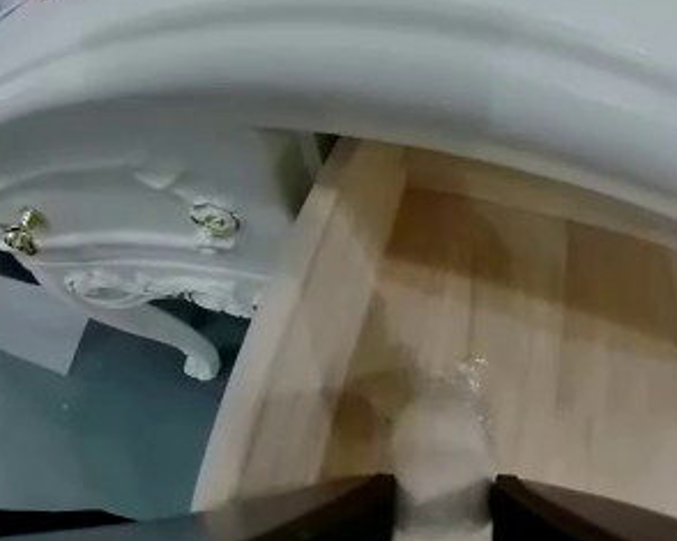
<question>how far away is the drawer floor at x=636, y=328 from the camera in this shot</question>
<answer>12.9 cm</answer>
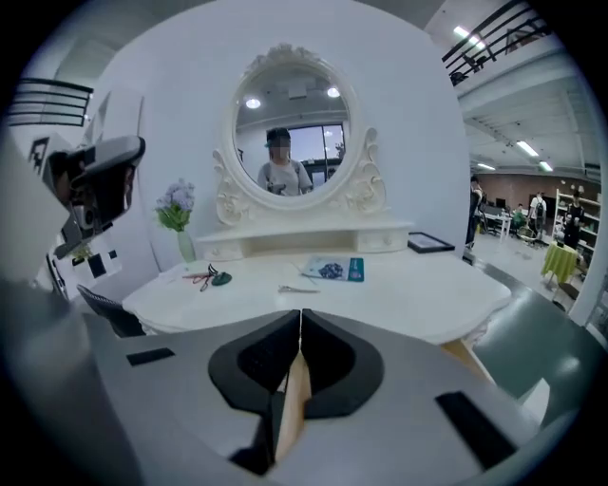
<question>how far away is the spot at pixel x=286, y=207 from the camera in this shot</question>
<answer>50.0 cm</answer>
